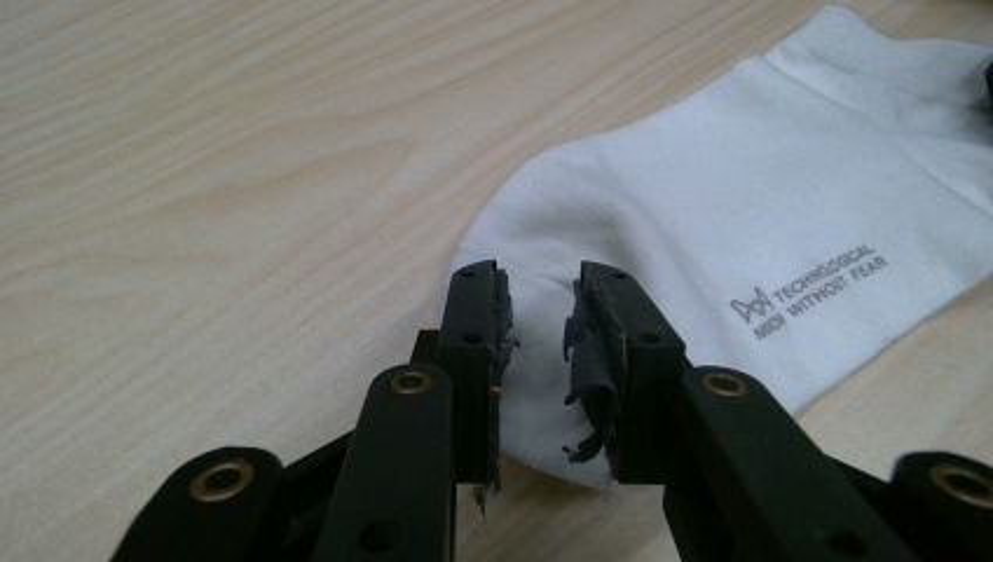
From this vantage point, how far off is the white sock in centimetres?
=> 13.2 centimeters
